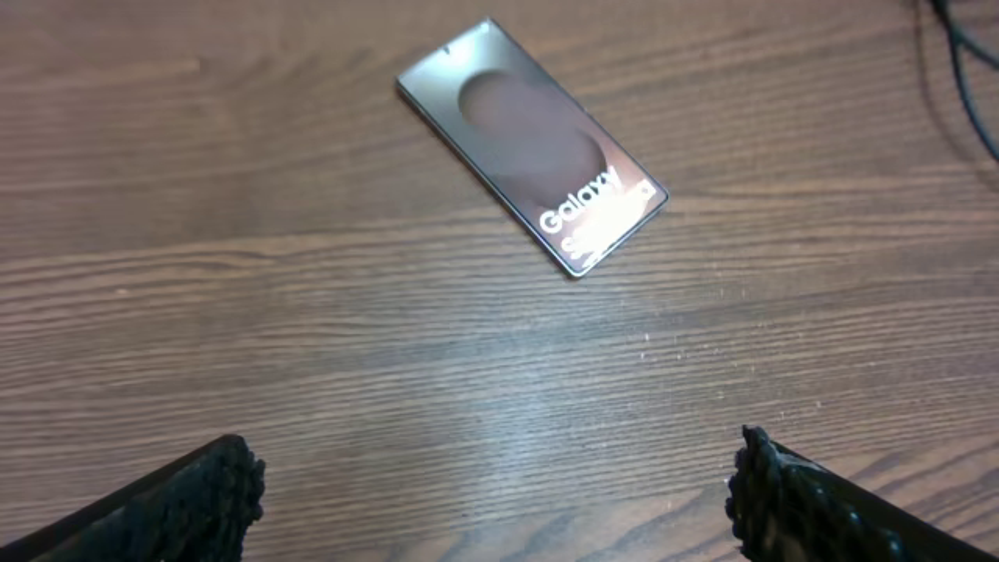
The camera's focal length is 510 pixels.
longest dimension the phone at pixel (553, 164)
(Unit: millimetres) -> 162 millimetres.
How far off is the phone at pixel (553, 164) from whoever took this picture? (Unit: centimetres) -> 29.5 centimetres.
